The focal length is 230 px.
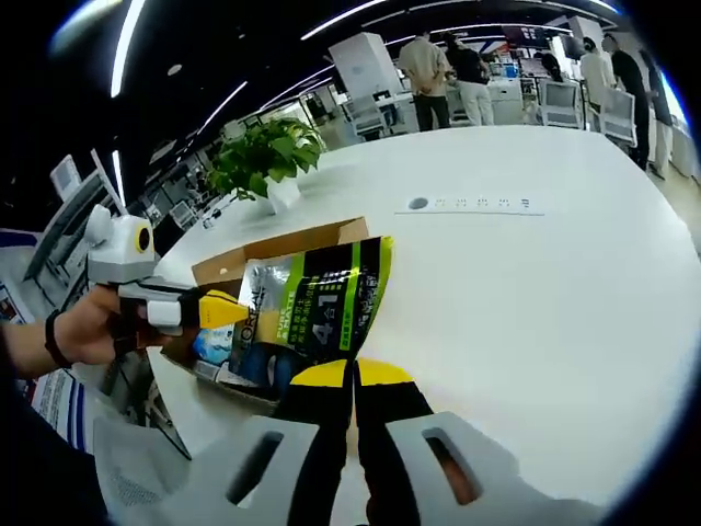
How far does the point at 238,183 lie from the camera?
0.584 meters

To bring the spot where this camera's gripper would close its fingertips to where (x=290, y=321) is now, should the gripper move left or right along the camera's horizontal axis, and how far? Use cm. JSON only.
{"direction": "left", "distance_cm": 5.6}

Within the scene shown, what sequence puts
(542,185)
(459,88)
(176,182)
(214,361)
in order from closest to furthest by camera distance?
(214,361) < (542,185) < (459,88) < (176,182)

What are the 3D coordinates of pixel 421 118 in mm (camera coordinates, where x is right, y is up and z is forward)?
(744, 1514, 2068)

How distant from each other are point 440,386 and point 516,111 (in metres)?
2.828

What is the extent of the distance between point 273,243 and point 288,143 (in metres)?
0.294

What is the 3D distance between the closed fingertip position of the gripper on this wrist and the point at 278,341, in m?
0.076

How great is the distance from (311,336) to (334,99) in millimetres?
5818

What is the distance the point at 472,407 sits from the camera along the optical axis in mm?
161

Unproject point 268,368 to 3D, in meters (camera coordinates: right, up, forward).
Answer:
(-0.065, -0.086, 0.160)

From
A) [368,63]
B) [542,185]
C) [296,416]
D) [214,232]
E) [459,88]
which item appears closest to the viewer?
[296,416]

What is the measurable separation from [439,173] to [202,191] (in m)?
6.126

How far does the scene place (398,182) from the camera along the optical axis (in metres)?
0.545

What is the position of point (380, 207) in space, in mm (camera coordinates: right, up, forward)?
(62, 112, 484)

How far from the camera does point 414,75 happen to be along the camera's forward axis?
5.451 ft

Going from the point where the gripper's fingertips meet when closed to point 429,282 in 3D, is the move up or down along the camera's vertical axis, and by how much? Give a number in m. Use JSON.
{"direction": "up", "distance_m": 0.026}

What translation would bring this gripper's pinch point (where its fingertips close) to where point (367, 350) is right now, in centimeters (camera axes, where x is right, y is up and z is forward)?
(0.7, -5.0, 12.9)

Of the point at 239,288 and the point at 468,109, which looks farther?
the point at 468,109

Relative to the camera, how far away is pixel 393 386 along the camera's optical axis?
0.266 feet

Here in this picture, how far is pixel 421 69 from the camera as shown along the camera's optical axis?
1566 mm

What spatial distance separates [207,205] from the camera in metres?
4.667

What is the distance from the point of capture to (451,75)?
5.460ft

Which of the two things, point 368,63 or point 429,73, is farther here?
point 368,63

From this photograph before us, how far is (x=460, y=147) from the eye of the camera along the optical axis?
23.04 inches

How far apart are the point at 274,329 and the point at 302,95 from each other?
20.295 ft

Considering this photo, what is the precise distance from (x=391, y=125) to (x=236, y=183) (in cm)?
305.8
